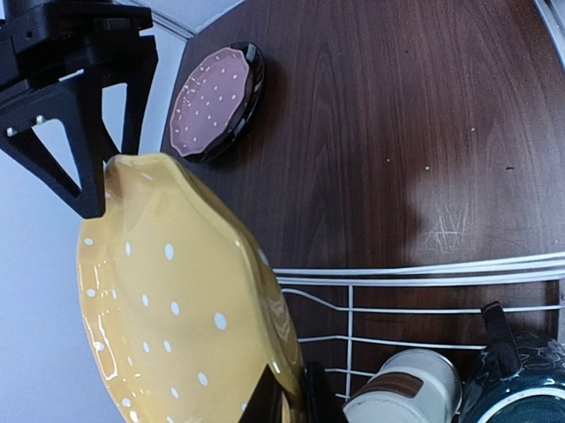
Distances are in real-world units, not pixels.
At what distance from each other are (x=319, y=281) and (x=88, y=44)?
0.936 feet

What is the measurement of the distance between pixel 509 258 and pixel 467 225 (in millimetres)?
48

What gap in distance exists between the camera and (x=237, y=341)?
0.109 meters

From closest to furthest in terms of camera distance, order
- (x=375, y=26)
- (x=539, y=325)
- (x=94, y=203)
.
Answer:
(x=94, y=203) → (x=539, y=325) → (x=375, y=26)

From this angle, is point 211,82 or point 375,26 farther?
point 211,82

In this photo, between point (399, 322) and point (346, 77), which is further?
point (346, 77)

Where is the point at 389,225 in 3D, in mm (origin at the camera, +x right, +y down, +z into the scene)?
(95, 5, 272)

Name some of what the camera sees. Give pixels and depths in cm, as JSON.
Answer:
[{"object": "black plate", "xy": [256, 70], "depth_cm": 39.1}]

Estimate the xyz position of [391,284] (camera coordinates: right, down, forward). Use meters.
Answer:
(0.094, 0.059, 0.262)

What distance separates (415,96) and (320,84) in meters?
0.130

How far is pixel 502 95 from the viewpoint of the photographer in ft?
0.694

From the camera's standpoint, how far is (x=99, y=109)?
99 millimetres

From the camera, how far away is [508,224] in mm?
202

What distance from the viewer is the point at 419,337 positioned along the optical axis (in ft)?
0.772

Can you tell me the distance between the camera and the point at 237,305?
0.107 metres

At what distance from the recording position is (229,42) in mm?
508

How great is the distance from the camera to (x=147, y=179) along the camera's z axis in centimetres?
12.9

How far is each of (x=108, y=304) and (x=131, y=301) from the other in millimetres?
40
